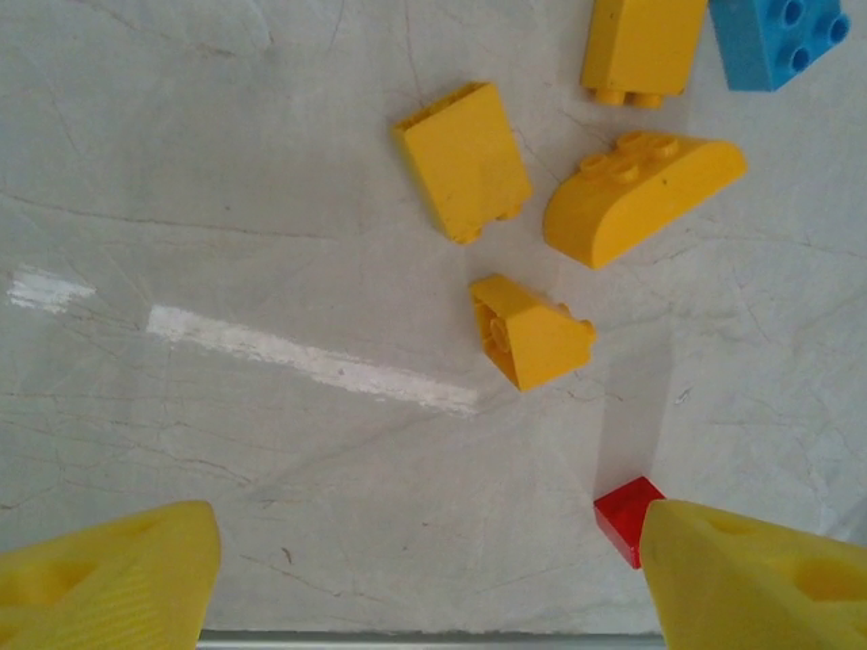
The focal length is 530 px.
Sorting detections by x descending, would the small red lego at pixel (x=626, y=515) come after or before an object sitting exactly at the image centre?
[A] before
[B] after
[A] before
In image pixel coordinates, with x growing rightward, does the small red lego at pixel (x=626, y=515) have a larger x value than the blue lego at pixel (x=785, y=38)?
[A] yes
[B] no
[B] no
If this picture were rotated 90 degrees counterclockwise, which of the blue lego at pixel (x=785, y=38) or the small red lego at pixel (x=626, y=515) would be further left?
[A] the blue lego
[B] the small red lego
[A] the blue lego
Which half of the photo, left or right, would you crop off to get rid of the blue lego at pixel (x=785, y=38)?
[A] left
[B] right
[B] right
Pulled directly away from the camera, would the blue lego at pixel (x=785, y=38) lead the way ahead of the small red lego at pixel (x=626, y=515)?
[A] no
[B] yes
[A] no
